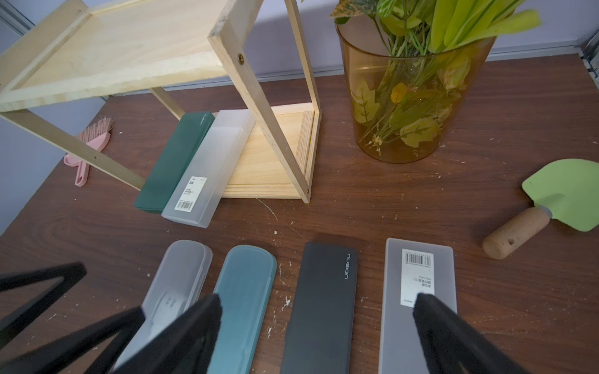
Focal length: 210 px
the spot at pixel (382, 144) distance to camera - 29.8 cm.
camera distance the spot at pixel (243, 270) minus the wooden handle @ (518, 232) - 6.8 cm.
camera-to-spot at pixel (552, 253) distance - 22.9 cm.
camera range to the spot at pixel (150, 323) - 29.0 cm.
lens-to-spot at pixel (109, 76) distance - 17.0 cm.
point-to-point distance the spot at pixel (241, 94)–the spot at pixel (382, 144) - 20.9 cm.
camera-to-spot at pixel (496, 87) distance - 34.7 cm.
